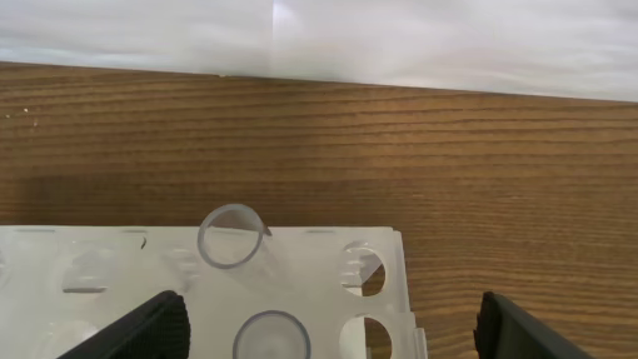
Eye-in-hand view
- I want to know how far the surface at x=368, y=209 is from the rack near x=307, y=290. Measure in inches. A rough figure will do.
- approximately 5 inches
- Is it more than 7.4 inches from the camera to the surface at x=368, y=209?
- yes
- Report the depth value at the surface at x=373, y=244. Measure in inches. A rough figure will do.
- approximately 6 inches
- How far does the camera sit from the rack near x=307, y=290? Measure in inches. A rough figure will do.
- approximately 5 inches
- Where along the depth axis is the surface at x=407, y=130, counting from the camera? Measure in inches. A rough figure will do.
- approximately 11 inches
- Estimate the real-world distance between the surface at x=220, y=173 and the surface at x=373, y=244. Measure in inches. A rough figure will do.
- approximately 5 inches
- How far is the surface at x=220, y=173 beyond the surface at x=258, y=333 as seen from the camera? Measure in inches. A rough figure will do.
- approximately 5 inches
